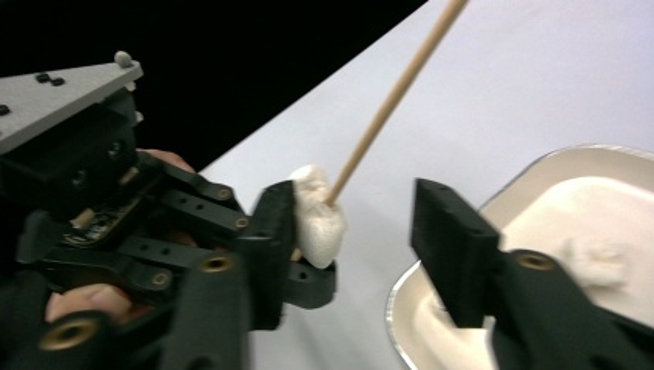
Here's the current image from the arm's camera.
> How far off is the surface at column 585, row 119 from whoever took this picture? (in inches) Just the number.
8.4
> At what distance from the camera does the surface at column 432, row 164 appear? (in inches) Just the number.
9.9
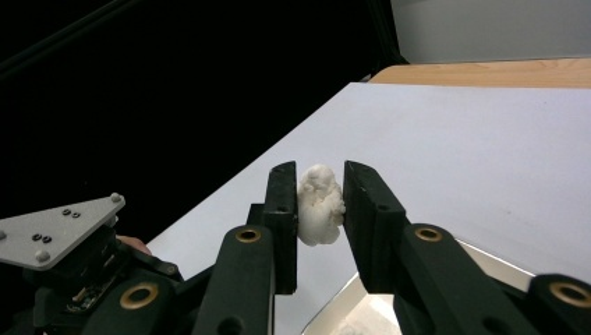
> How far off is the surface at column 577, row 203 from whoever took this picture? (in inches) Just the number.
8.7
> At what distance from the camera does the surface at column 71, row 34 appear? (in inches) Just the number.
34.9
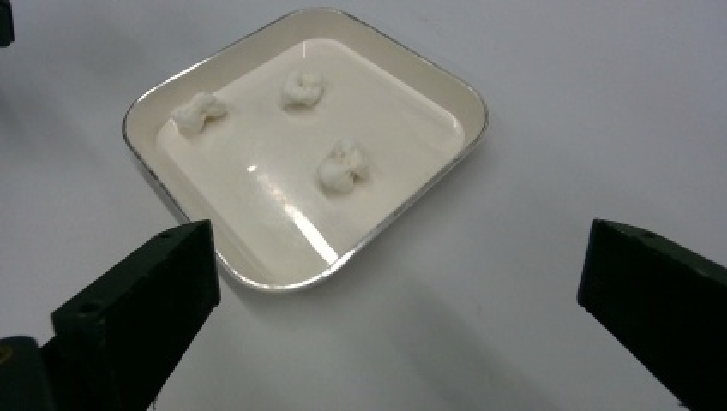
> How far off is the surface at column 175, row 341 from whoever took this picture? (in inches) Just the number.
2.7
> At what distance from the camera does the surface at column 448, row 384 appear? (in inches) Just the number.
5.5
